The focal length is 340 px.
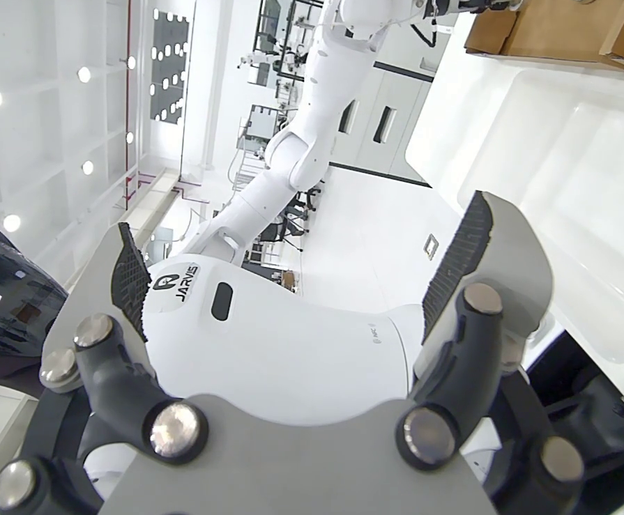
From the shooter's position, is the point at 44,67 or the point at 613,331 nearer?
the point at 613,331

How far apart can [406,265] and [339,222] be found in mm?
1835

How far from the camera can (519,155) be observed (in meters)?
0.470

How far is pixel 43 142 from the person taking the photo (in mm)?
4012

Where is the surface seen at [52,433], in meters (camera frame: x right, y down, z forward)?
(-0.052, 0.036, 0.069)

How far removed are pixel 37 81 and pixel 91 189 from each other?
1.896 m

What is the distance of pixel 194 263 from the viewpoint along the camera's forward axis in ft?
1.595

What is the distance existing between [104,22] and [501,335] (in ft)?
20.739

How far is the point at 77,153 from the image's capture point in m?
4.657

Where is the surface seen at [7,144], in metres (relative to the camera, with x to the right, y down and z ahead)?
(-3.545, -1.267, 3.517)

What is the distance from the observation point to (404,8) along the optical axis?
17.81 inches

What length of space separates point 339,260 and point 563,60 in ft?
12.368

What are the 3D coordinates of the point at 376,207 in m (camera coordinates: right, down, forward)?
(0.593, -0.484, 3.310)

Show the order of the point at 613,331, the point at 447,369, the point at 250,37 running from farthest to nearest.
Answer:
1. the point at 250,37
2. the point at 613,331
3. the point at 447,369

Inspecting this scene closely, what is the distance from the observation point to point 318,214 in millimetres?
5346

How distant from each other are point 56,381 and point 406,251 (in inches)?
103.06

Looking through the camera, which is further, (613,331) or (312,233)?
(312,233)

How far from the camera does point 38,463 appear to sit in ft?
0.209

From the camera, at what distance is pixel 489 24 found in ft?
1.773

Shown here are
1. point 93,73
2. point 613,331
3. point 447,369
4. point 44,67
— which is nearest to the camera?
point 447,369

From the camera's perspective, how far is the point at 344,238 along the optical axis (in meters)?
4.064

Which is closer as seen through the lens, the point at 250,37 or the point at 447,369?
the point at 447,369

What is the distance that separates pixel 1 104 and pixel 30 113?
0.413 m
